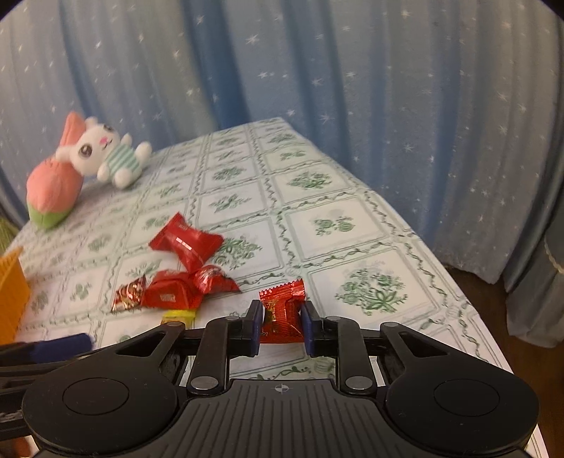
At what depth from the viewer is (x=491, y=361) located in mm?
121

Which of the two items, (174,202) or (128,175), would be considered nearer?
(174,202)

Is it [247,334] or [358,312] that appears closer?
[247,334]

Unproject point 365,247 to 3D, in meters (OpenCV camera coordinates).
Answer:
(0.075, 0.004, 0.227)

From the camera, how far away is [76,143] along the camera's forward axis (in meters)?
0.375

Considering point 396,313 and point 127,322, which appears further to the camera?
point 127,322

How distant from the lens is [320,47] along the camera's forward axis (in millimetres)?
535

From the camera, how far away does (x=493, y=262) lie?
0.874 metres

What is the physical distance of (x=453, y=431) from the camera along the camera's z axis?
1.36 inches

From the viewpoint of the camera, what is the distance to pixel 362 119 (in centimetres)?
63.5

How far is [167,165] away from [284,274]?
0.397 metres

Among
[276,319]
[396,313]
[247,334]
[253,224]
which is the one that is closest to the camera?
[247,334]

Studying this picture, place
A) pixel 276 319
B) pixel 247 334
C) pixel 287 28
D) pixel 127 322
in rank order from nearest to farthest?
pixel 247 334, pixel 276 319, pixel 127 322, pixel 287 28

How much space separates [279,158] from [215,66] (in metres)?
0.400

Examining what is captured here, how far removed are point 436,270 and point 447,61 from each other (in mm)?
658

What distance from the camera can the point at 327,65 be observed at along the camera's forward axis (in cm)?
56.6

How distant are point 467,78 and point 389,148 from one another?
14.44 inches

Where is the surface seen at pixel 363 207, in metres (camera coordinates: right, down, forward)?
(0.088, -0.039, 0.270)

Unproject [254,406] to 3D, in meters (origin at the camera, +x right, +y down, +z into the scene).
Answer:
(-0.006, 0.036, 0.050)

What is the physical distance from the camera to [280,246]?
24.9 centimetres

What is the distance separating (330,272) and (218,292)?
96 millimetres

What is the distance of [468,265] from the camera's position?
0.977 metres

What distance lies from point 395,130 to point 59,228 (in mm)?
849
